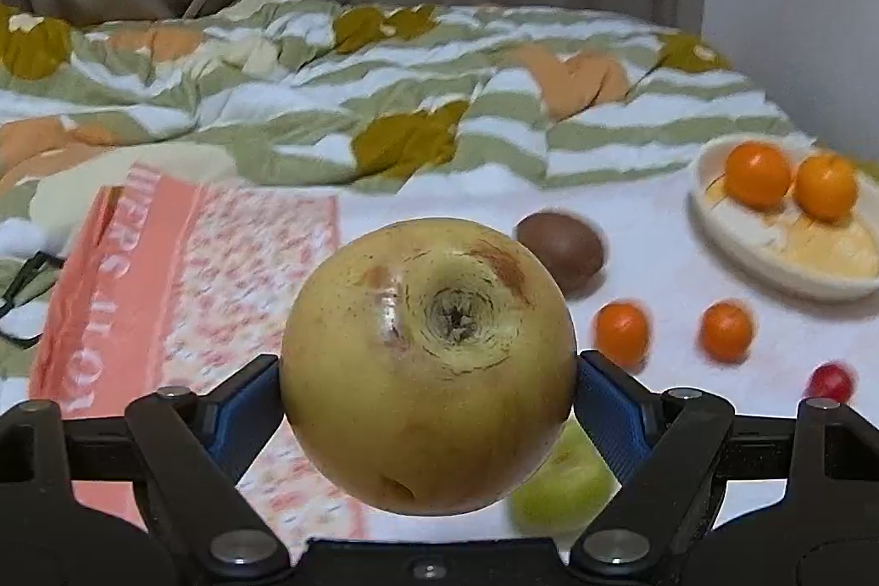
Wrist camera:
Question: Teleop here, how wide is the large yellow-green apple near [427, 365] so I can set the jaws? [centimeters] No need to be exact. Say it as you would aloud.
Answer: six centimetres

Question: Which of the large yellow-green apple near [427, 365] or the brown kiwi near [568, 247] is the shorter distance from the camera?
Answer: the large yellow-green apple

